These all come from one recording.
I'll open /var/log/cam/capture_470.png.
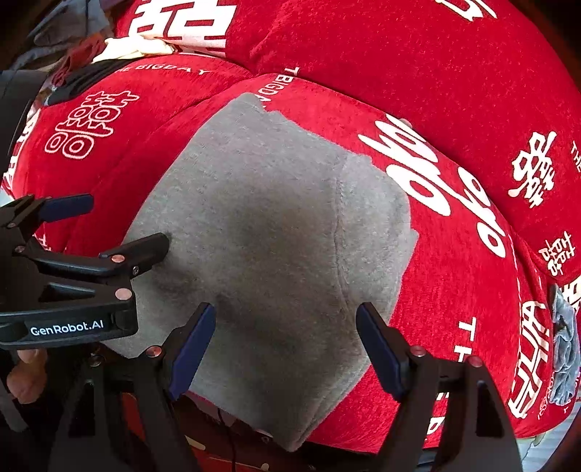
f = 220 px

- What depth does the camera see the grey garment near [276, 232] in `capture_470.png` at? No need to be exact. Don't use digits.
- one hundred forty-seven millimetres
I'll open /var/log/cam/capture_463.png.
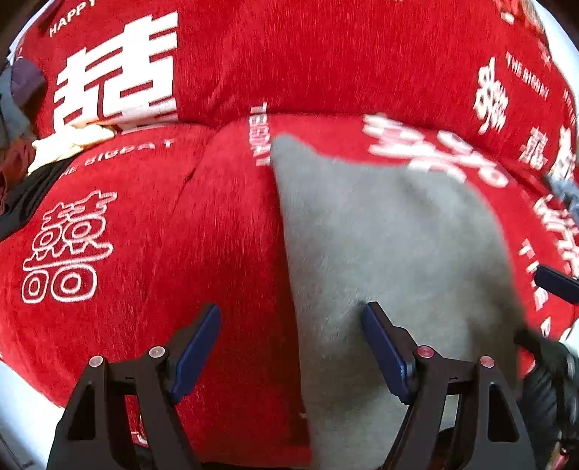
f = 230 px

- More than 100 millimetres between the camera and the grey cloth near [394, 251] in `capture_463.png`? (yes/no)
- yes
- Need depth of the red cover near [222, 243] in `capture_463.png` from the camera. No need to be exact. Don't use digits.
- two hundred seven millimetres
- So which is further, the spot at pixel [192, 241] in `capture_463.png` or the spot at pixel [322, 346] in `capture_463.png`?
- the spot at pixel [192, 241] in `capture_463.png`
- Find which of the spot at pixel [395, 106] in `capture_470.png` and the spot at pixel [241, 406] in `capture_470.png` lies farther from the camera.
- the spot at pixel [395, 106] in `capture_470.png`
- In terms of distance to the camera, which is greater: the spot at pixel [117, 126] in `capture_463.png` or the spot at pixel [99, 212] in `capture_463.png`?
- the spot at pixel [117, 126] in `capture_463.png`
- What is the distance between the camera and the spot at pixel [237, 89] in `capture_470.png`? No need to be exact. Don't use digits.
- three hundred thirteen millimetres
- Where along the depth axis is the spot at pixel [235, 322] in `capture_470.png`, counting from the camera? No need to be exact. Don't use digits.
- one hundred twenty-seven millimetres
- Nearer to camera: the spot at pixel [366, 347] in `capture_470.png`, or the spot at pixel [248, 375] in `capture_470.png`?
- the spot at pixel [366, 347] in `capture_470.png`
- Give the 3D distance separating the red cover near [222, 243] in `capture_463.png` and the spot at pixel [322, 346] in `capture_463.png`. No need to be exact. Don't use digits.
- one hundred thirty-four millimetres
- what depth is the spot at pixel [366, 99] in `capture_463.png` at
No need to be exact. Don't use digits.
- three hundred seventy-three millimetres
